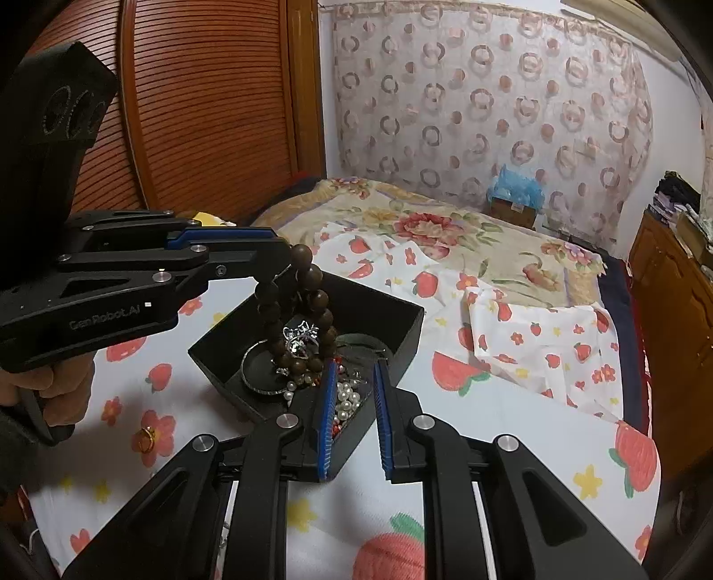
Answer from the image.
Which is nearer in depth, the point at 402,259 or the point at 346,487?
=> The point at 346,487.
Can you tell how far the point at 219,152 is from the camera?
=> Around 0.809 metres.
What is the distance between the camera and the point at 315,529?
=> Around 0.130 metres.
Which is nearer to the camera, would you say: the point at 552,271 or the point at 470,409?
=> The point at 470,409.
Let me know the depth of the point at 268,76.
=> Around 0.812 metres.
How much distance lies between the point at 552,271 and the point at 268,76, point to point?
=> Around 1.350 metres.
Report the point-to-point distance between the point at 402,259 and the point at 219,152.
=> Around 0.761 metres.
